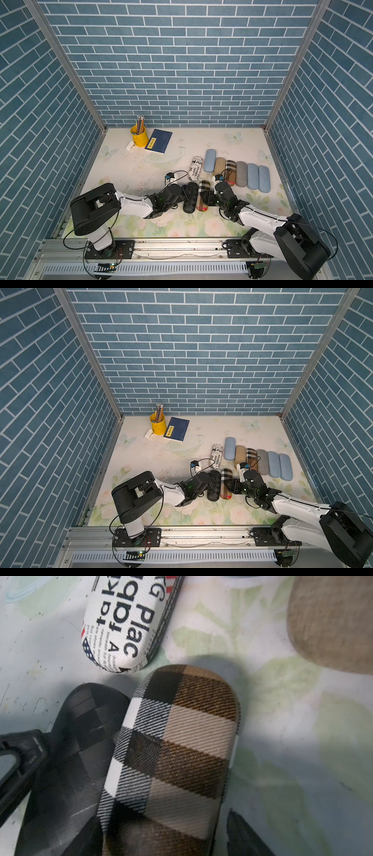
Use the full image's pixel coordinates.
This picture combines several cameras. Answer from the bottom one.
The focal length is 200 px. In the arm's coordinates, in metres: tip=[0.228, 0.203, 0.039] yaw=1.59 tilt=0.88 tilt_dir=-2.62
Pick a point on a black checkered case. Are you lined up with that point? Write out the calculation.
Black checkered case: pixel (73, 764)
Going straight down, the gripper lands at: (163, 821)
Error right in the picture ≈ -0.060 m
Error up in the picture ≈ 0.024 m
Picture right, in the arm's axes = (cos(yaw), sin(yaw)) = (cos(1.59), sin(1.59)) = (-0.019, 1.000)
Picture up, in the arm's axes = (-sin(yaw), cos(yaw)) = (-1.000, -0.019)
Move = error right × picture right + error up × picture up = -0.060 × (-0.019, 1.000) + 0.024 × (-1.000, -0.019) = (-0.023, -0.060) m
Goal = tip + move = (0.228, 0.203) + (-0.023, -0.060) = (0.205, 0.143) m
Distance to move = √((-0.023)² + (-0.060)²) = 0.064 m
Lined up (within 0.02 m)? 0.064 ≥ 0.02, so no
